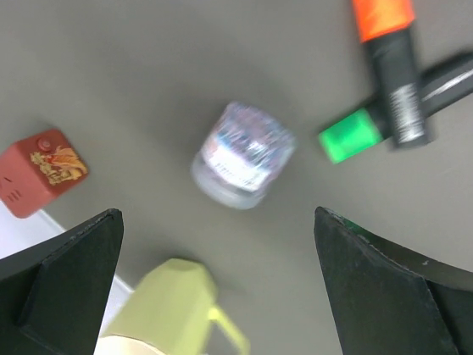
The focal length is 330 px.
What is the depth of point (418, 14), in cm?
20.5
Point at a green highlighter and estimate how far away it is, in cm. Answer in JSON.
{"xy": [353, 135], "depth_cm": 22.9}
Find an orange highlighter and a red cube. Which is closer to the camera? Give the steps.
Orange highlighter: at (388, 47), depth ≈ 19.7 cm
Red cube: at (35, 171), depth ≈ 27.6 cm
Depths: 19.7 < 27.6
Closer: orange highlighter
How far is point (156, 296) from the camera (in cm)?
27.6
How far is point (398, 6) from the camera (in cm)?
19.3
